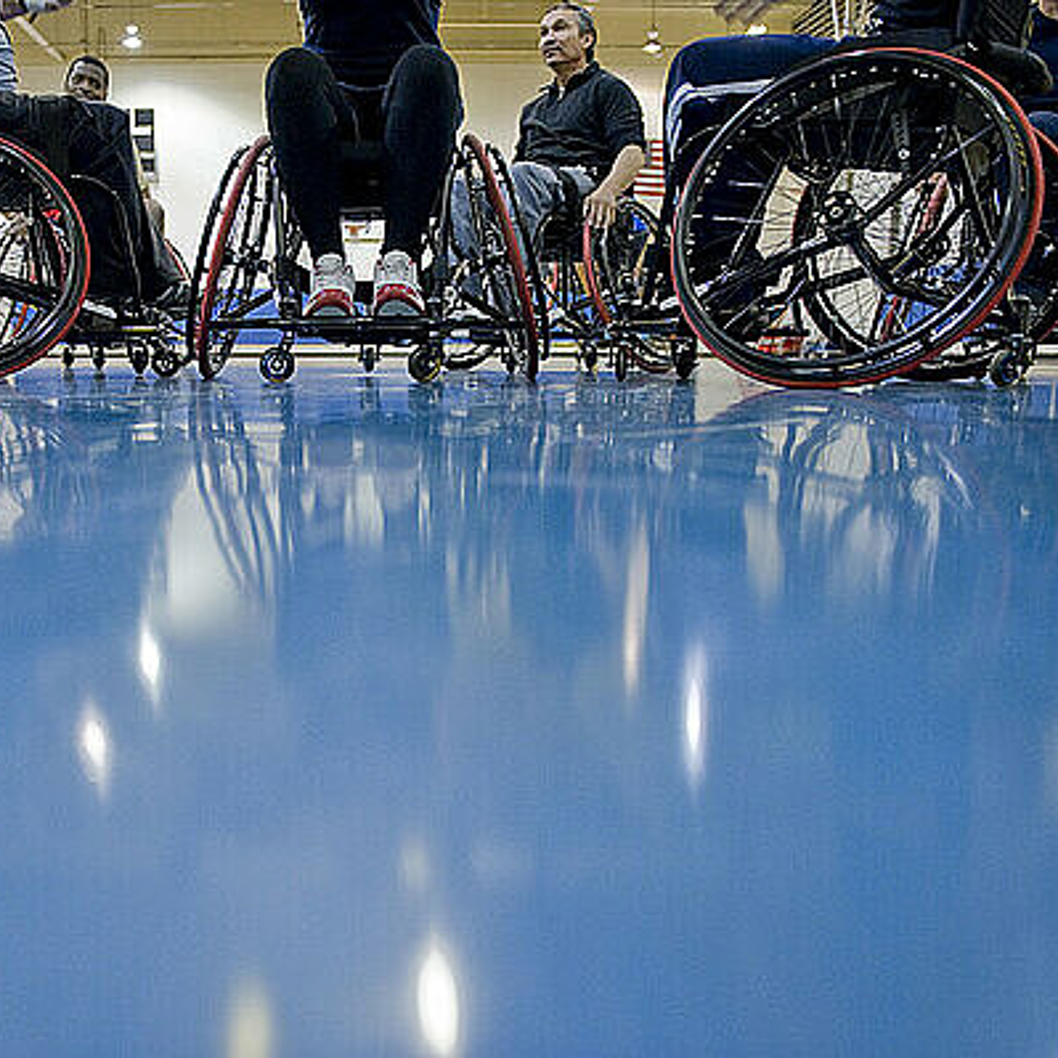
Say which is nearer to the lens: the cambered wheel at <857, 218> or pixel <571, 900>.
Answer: Depth-wise, of the cambered wheel at <857, 218> and pixel <571, 900>, the nearer is pixel <571, 900>.
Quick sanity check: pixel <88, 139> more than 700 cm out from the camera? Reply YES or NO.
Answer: NO
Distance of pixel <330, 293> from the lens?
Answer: Looking through the camera, pixel <330, 293> is about 258.5 cm away.
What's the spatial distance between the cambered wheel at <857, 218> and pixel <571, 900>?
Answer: A straight line from the cambered wheel at <857, 218> to pixel <571, 900> would be 166.8 cm long.
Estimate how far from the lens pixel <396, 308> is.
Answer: The distance from the camera to pixel <396, 308> is 264.2 cm.
